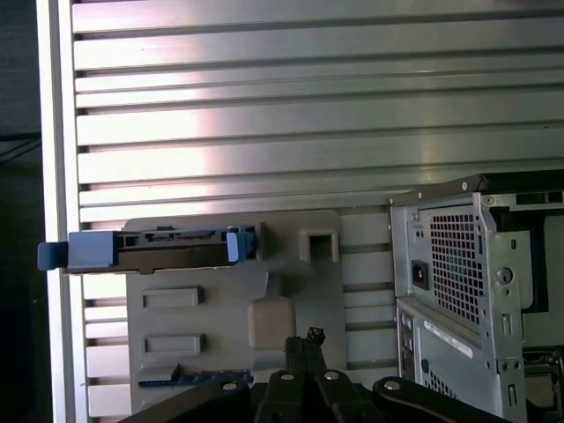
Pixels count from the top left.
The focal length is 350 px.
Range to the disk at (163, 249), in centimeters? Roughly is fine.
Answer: 20
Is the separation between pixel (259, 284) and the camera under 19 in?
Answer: yes
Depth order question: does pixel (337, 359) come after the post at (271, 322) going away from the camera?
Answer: yes
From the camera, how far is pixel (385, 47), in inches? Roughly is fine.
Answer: 14
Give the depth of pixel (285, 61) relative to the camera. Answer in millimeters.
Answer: 363
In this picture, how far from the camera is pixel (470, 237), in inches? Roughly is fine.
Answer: 9
